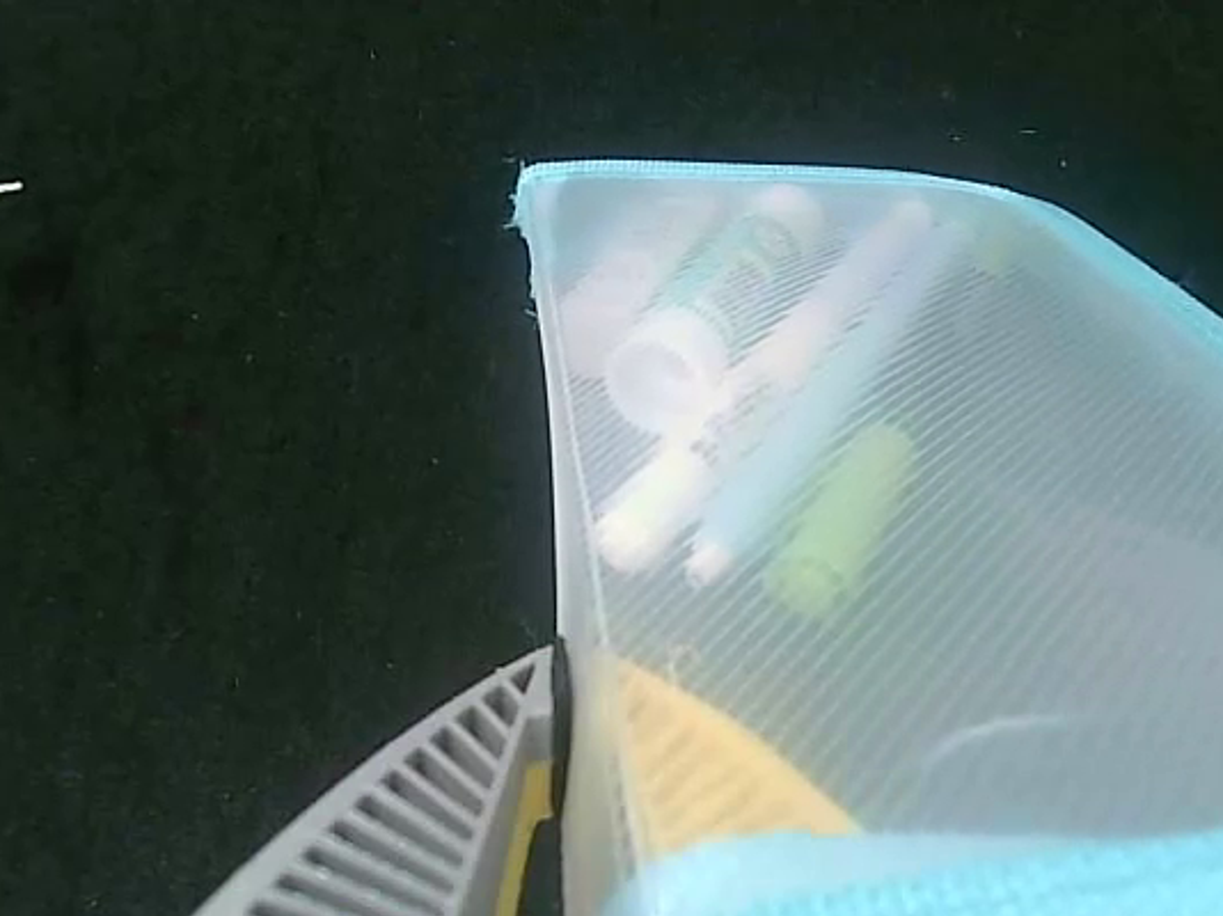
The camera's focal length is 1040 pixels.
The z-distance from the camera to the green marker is 22.8cm.
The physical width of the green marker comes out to 1.8cm.
